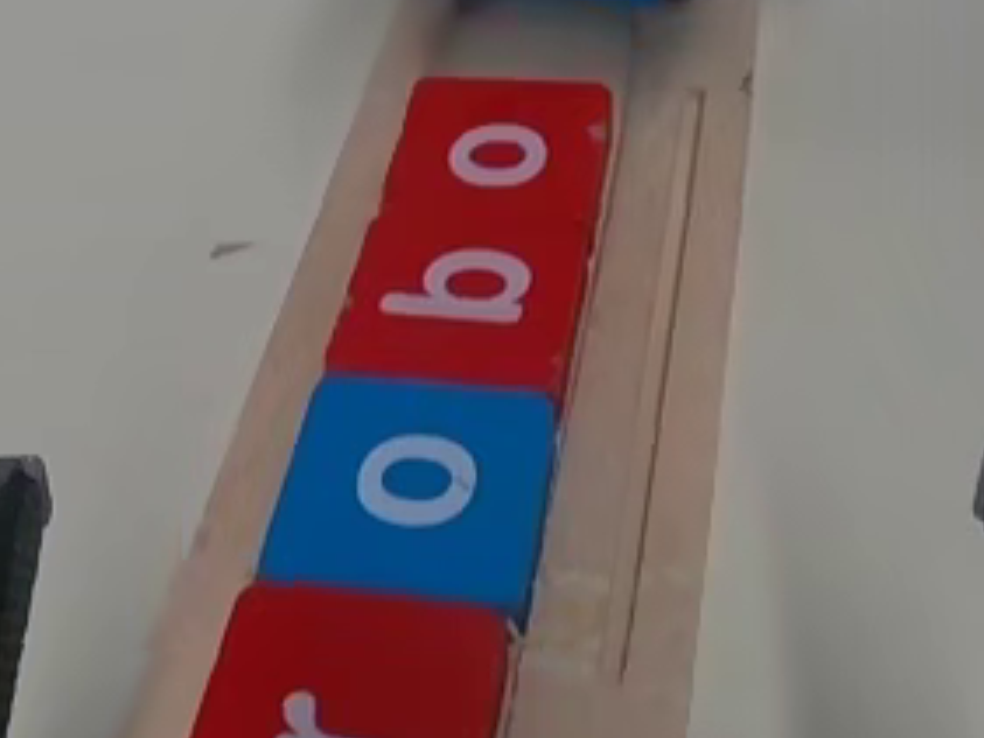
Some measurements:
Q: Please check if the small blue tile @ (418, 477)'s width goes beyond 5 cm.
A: No
